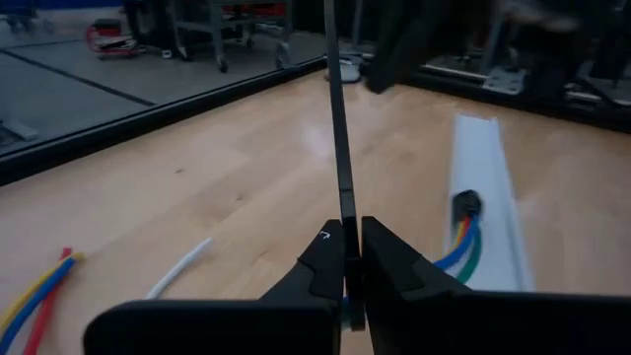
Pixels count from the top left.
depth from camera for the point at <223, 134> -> 35.1cm
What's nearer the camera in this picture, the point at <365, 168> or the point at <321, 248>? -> the point at <321, 248>
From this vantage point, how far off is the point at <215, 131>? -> 35.7cm
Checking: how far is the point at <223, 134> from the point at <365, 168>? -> 16.0cm
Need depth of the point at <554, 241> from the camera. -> 23.6cm
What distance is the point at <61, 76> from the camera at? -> 276.7cm
